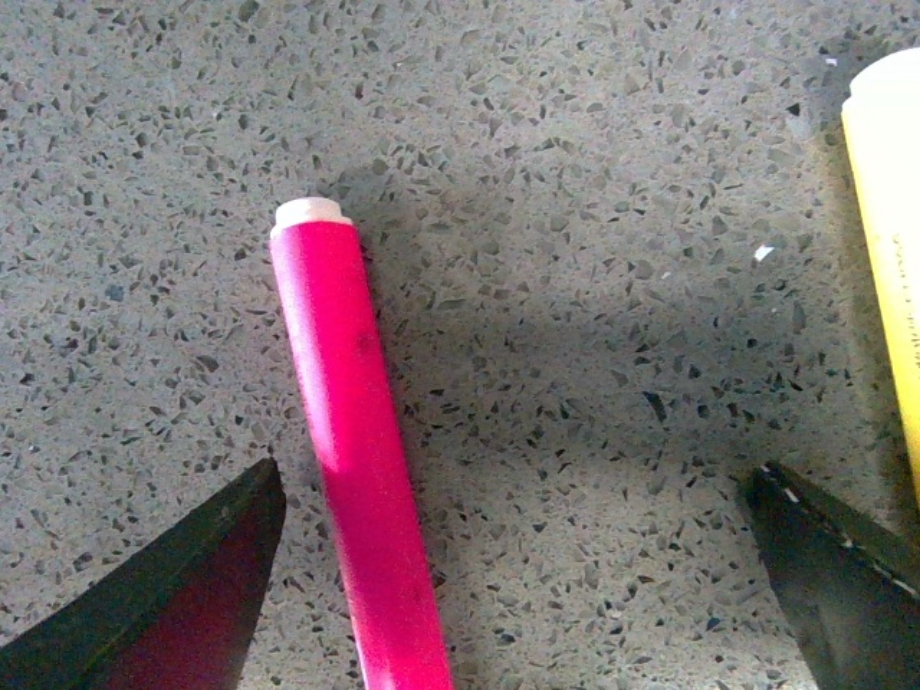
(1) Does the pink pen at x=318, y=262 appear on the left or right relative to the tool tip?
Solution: left
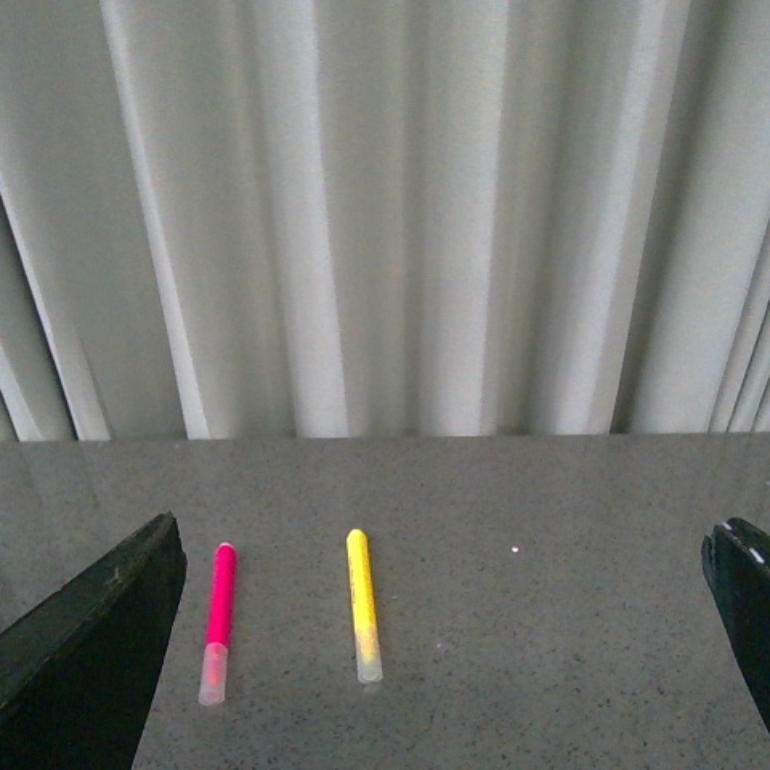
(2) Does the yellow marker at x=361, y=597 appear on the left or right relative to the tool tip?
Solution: left
